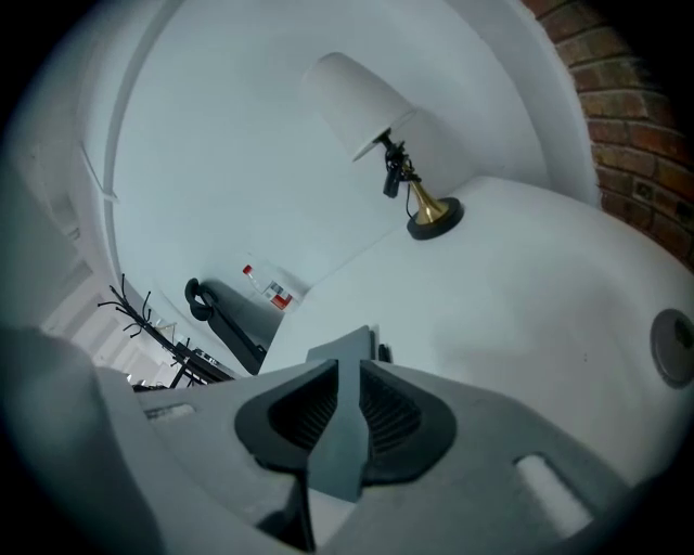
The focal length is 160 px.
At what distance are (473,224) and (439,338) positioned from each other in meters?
0.22

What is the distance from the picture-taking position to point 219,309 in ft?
1.76

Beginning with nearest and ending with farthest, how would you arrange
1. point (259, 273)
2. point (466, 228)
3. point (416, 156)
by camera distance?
point (466, 228) → point (416, 156) → point (259, 273)

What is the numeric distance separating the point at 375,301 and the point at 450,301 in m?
0.14

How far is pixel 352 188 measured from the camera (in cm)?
41.3

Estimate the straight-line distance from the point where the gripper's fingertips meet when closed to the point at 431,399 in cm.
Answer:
6.8

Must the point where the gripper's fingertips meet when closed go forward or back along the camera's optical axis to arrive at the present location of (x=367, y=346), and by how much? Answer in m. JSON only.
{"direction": "forward", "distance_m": 0.113}

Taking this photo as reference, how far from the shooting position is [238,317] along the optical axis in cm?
82.4

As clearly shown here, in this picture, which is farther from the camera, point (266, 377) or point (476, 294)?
point (476, 294)

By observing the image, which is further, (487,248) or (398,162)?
(398,162)

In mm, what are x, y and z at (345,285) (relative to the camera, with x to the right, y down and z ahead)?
(-5, 20, 442)

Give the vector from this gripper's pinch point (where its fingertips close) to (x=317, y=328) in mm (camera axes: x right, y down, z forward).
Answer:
(-66, 71, 278)

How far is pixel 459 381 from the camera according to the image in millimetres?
125

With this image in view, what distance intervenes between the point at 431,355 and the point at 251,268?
0.57 m

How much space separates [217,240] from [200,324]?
0.91 meters

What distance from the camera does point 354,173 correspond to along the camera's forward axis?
15.38 inches

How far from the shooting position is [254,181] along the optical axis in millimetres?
418

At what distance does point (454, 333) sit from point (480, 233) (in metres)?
0.18

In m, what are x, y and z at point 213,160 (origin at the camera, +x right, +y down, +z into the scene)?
(-0.437, -0.382, 0.374)

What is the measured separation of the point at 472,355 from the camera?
133mm

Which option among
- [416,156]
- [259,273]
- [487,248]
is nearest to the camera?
[487,248]

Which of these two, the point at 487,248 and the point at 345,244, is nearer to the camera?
the point at 487,248

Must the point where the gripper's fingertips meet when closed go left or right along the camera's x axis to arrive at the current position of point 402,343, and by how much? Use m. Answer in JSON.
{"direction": "right", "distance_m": 0.081}

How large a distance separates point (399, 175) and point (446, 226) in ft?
0.45

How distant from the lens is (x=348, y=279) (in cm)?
45.6

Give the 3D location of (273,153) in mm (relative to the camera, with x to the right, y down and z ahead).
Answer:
(-205, -348, 369)

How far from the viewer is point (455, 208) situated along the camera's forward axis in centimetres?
28.1
